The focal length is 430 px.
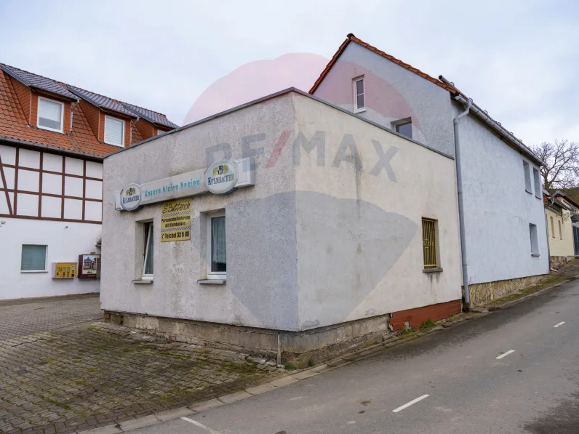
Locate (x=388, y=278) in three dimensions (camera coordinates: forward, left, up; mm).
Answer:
(8473, -1963, -1206)

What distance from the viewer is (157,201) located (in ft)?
29.7

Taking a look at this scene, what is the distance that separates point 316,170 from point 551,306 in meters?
9.25

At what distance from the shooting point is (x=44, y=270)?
18159mm

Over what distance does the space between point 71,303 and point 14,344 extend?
7.16m

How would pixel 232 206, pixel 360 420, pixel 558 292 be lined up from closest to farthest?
pixel 360 420 → pixel 232 206 → pixel 558 292

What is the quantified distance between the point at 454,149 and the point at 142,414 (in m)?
10.1

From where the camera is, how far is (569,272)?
22.1m

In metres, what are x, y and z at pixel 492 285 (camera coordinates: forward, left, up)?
(13.42, -6.40, -2.15)

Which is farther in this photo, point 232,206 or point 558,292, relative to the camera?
point 558,292

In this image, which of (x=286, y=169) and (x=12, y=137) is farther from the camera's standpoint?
(x=12, y=137)

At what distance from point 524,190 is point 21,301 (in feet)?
67.0

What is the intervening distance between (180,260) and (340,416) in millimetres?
4900

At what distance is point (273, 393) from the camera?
554 centimetres

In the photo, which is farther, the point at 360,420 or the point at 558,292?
the point at 558,292

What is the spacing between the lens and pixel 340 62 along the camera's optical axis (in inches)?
591

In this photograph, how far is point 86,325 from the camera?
10450mm

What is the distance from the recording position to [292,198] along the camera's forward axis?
6669mm

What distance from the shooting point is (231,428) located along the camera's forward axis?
4.47m

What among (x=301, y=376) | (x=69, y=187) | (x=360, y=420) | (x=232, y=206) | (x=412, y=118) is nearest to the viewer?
(x=360, y=420)

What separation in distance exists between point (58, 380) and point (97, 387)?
773 millimetres

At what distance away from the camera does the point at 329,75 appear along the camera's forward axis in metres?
15.4

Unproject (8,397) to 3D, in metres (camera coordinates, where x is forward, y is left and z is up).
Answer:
(5.72, 3.65, -2.35)
